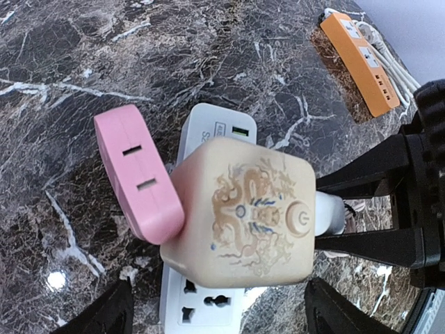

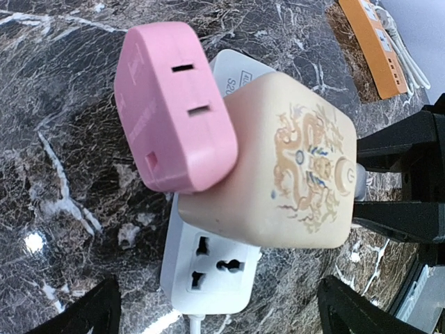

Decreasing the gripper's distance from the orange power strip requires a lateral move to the right.
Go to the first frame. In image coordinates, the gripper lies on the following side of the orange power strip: left.
